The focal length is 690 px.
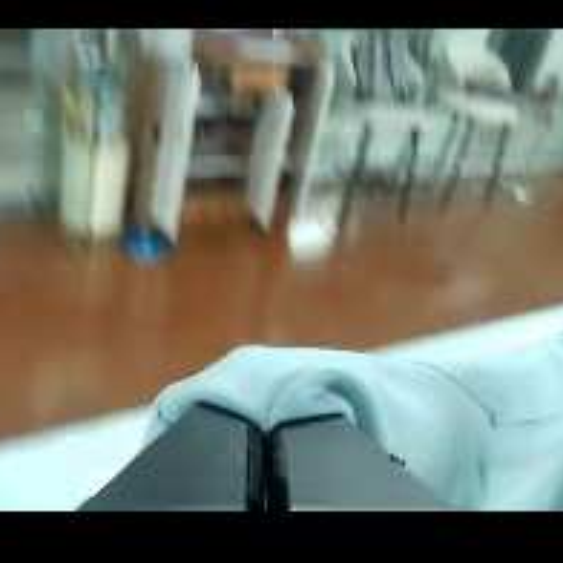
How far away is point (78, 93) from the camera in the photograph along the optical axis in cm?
257.6

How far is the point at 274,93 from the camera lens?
298.2 cm

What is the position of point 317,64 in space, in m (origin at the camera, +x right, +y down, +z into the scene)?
(0.160, -0.966, 3.072)

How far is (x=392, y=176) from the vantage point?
386.0 centimetres

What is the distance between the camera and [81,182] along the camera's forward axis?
2688mm

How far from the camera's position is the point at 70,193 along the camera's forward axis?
2734mm

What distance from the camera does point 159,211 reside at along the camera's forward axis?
281.4 centimetres

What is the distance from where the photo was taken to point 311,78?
3.107 m

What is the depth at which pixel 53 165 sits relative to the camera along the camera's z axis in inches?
109.14

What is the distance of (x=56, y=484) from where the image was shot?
0.874 m
